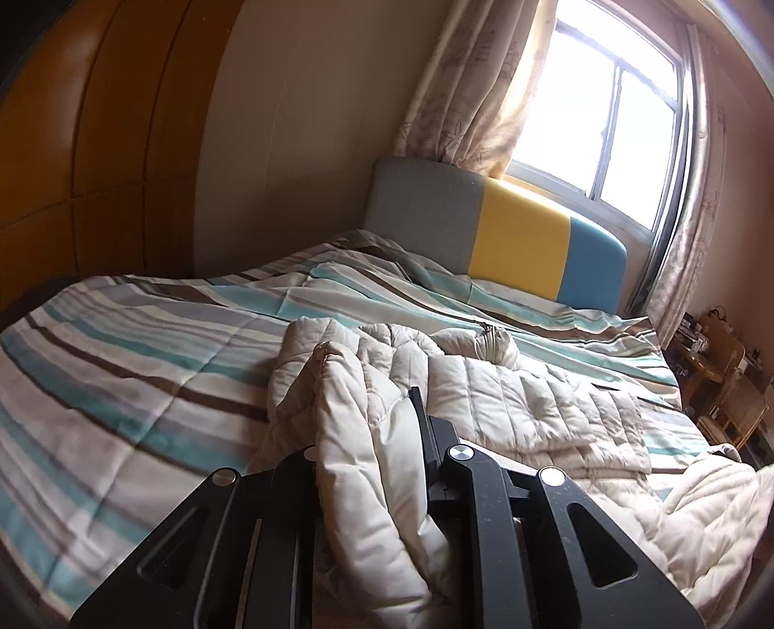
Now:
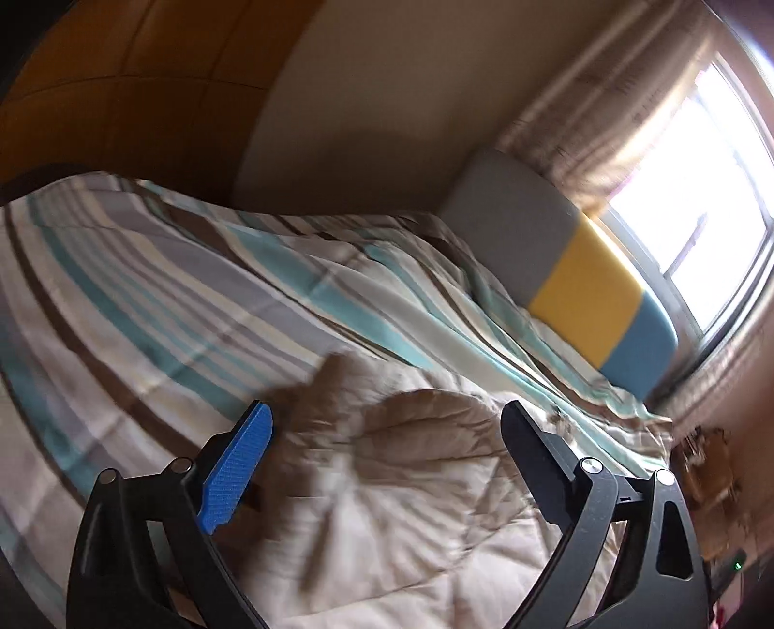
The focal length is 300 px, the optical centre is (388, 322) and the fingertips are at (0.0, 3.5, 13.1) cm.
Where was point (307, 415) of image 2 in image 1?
[284, 358]
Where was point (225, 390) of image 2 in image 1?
[235, 367]
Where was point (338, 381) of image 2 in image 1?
[296, 334]
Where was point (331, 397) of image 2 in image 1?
[294, 342]
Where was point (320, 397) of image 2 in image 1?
[288, 346]
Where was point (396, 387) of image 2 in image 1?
[333, 327]
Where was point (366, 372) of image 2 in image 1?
[311, 325]
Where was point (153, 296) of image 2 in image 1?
[173, 335]
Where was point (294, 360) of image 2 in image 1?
[273, 343]
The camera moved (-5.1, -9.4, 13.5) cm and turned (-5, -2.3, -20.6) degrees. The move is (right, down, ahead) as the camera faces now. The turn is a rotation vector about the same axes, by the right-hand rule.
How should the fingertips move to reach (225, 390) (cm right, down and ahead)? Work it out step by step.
Same point in image 1: (235, 367)
Lens distortion: too large to triangulate
Depth by eye: about 20.8 cm
Right of the camera: about -13.0 cm
Down from the camera: about 5.4 cm
Offset = (right, down, depth) - fingertips = (-13.0, 5.4, 20.8) - (0.0, 3.5, 13.1) = (-13.0, 1.9, 7.7) cm
Would closing now pinch that exact spot? no
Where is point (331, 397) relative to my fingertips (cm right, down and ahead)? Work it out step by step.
Same point in image 1: (294, 342)
Lens distortion: small
With the camera's turn undone = (294, 342) rotated by (5, 2.3, 20.6) degrees = (310, 284)
Disparity in y = 284 - 397 = -113 px
Pixels from centre = 284 - 322 = -38 px
Depth = (focal length * move down - pixels from centre * move ahead) / disparity = (300 * (-9.4) - (-38) * 13.5) / (-113) = (-2820 - (-513)) / (-113) = -2307 / (-113) = 20.4 cm
Right of the camera: about -4.0 cm
Down from the camera: about 5.3 cm
Offset = (right, down, depth) - fingertips = (-4.0, 5.3, 20.4) - (0.0, 3.5, 13.1) = (-4.0, 1.8, 7.3) cm
Would closing now pinch that exact spot? no
